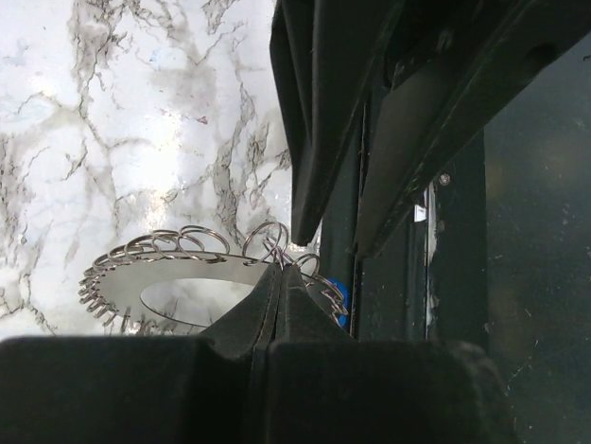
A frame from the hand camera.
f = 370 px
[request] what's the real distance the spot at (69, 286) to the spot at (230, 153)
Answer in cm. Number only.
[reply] 15.2
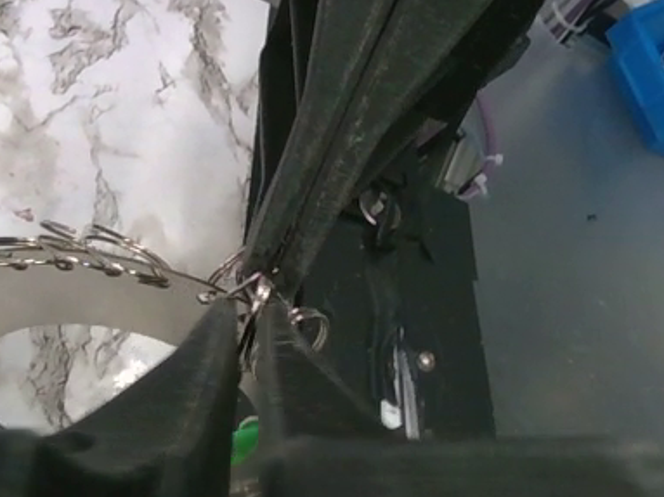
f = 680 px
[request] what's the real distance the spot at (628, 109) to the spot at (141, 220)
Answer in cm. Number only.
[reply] 57.3
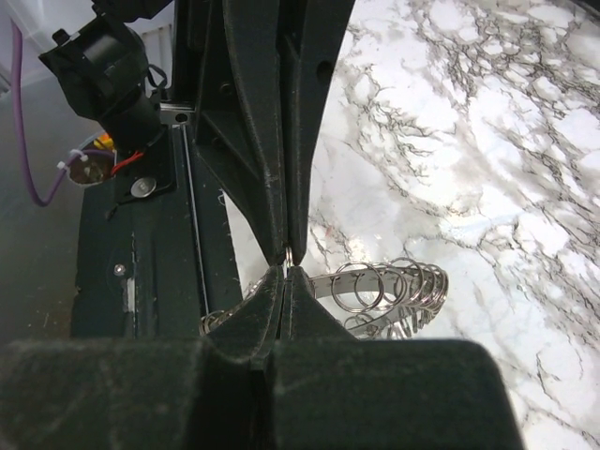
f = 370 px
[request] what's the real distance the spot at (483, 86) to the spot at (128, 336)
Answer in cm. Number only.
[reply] 44.6
